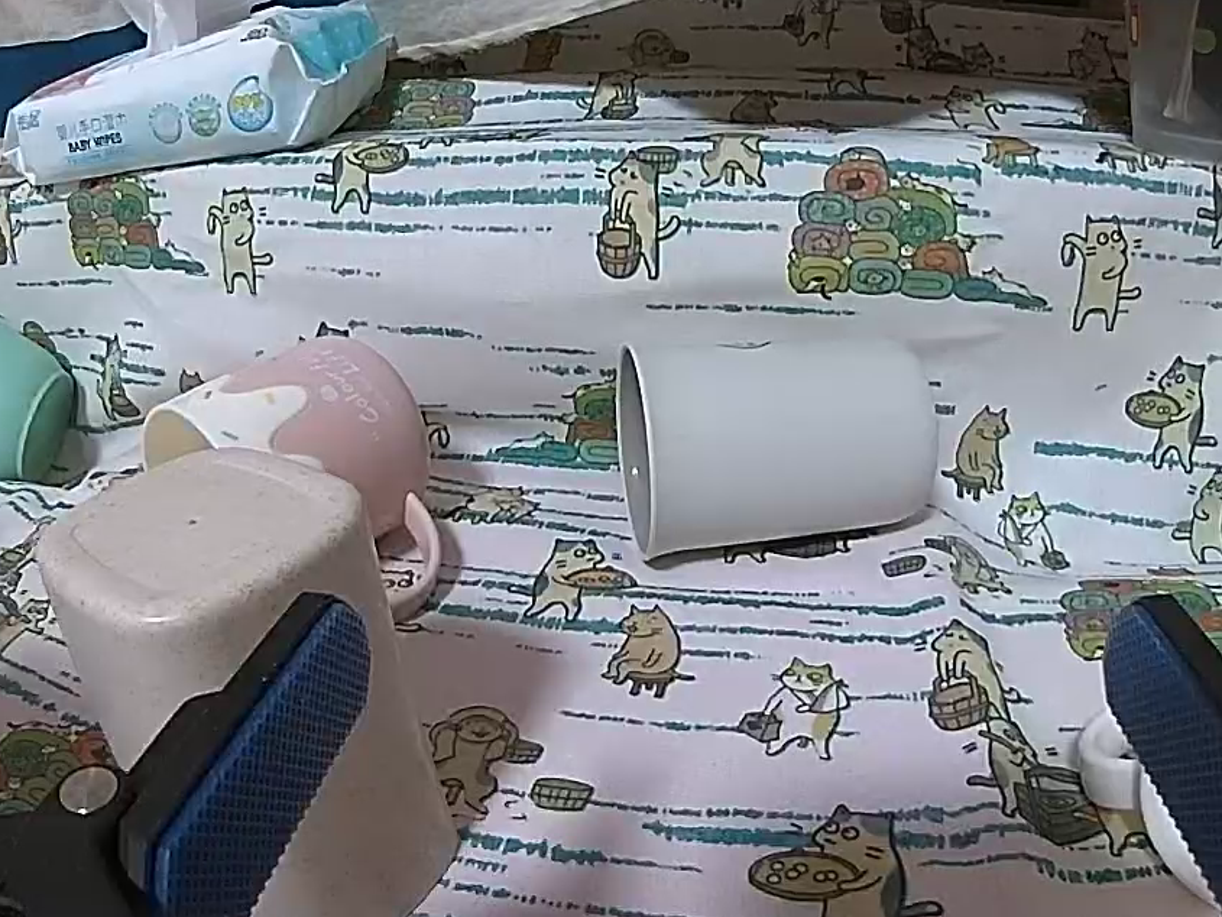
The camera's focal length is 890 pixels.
Q: Looking at this photo directly, which side of the picture is the pink mug near [333, 407] on, right or left?
A: left
Q: Turn this picture upside down. Is the pink mug near [333, 407] then on the right or left of the white mug near [775, 440]?
A: right
